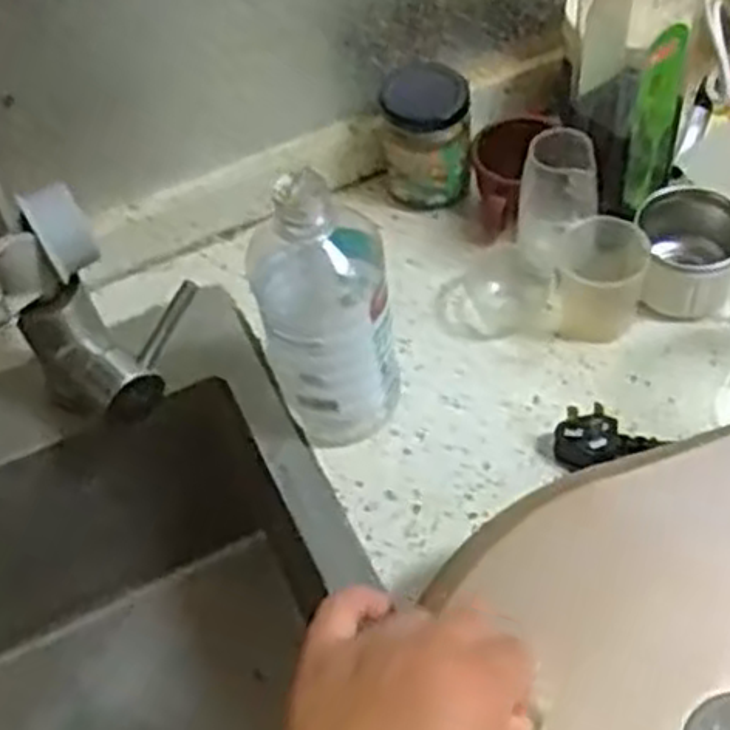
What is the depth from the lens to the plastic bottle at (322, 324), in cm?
55.8
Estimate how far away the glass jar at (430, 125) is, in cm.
69.4
